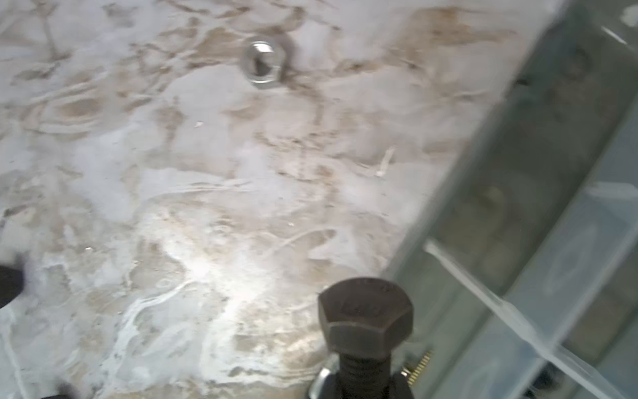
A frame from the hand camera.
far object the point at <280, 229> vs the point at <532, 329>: the point at <280, 229>
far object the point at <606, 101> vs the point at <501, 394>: the point at <606, 101>
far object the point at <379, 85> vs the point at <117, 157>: the point at <117, 157>
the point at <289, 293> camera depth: 20.9 cm
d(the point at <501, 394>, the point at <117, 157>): 23.6 cm
